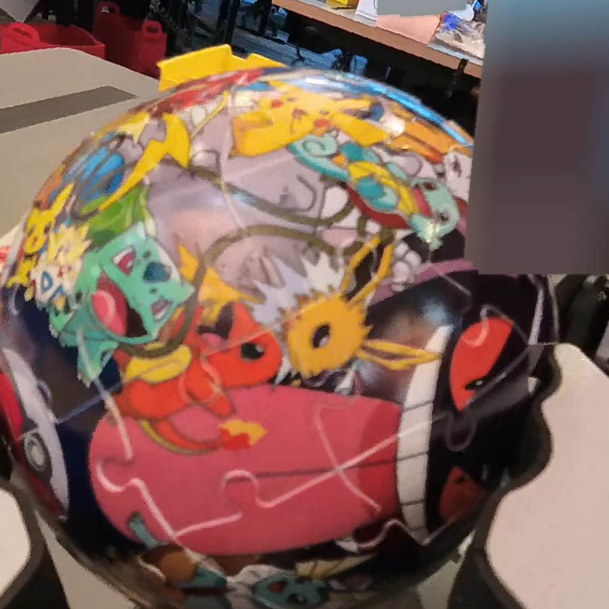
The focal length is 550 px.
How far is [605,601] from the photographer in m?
0.07

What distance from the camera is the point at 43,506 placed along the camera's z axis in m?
0.10

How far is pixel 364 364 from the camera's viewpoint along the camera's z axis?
3.34 inches

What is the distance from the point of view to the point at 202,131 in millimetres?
97

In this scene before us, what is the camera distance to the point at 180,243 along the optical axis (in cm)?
8.6

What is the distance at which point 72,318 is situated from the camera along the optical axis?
0.09 meters

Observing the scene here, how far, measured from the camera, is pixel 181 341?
0.08m

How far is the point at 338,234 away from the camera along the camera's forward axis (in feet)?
0.29
